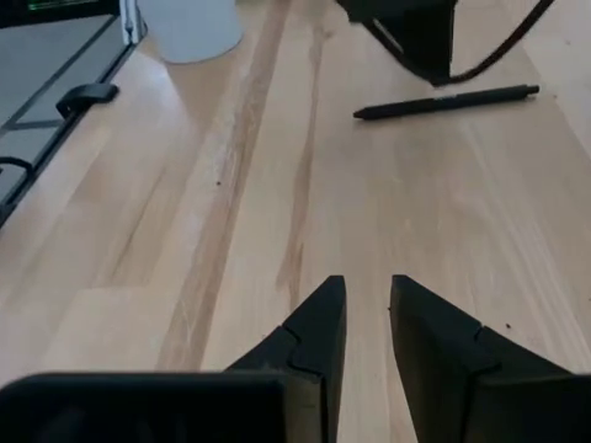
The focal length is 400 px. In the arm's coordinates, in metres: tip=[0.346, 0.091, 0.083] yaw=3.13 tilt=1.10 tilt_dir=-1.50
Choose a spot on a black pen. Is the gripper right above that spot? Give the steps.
Black pen: at (517, 92)
Spot straight below the gripper: (384, 405)
Error right in the picture ≈ 0.124 m
Error up in the picture ≈ 0.224 m
Picture right, in the arm's axes = (cos(yaw), sin(yaw)) = (cos(3.13), sin(3.13)) = (-1.000, 0.012)
Picture up, in the arm's axes = (-sin(yaw), cos(yaw)) = (-0.012, -1.000)
Move = error right × picture right + error up × picture up = 0.124 × (-1.000, 0.012) + 0.224 × (-0.012, -1.000) = (-0.127, -0.223) m
Target = tip + move = (0.346, 0.091) + (-0.127, -0.223) = (0.219, -0.132) m
Distance to move = √((-0.127)² + (-0.223)²) = 0.257 m
Lined up (within 0.02 m)? 0.257 ≥ 0.02, so no
